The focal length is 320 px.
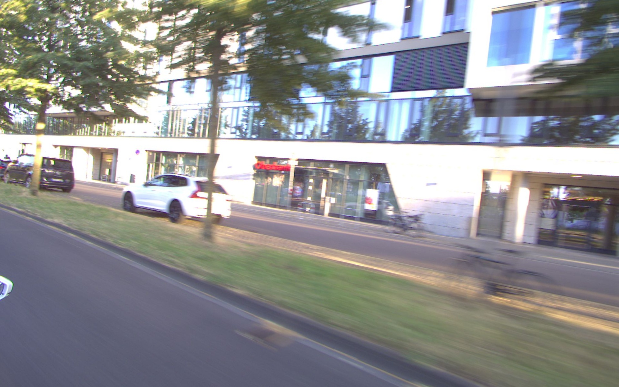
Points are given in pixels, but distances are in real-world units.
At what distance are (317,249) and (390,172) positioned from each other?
34.9ft

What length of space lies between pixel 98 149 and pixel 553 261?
45295 mm

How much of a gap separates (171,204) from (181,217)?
28.1 inches

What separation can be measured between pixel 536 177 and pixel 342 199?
39.1 feet

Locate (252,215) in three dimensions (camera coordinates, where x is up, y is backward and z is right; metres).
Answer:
(-0.68, -16.51, -3.00)

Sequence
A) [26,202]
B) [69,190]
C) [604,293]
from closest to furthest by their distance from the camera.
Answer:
[604,293] < [26,202] < [69,190]

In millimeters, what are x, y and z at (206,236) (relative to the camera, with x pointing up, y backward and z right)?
(-745, -7195, -2358)

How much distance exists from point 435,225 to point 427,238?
3.27 m

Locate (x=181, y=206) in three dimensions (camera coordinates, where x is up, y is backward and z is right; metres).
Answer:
(-0.14, -10.54, -4.30)

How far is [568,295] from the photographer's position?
23.0 ft

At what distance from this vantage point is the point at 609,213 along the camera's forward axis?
647 inches

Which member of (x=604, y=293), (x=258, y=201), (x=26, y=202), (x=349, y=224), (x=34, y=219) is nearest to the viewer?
(x=604, y=293)

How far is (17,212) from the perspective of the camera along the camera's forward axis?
9.21 metres

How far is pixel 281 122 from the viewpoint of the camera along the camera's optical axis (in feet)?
29.5

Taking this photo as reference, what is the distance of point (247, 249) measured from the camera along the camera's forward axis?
23.7 feet

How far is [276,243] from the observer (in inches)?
368

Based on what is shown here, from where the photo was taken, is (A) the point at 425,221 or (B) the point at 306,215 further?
(B) the point at 306,215

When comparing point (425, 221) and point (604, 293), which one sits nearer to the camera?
point (604, 293)

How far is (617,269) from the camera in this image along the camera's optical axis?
1120 cm

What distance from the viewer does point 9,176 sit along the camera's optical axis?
1849cm

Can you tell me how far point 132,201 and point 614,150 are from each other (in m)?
19.8

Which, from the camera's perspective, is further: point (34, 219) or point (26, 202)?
point (26, 202)

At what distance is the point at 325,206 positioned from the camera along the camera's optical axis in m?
20.5
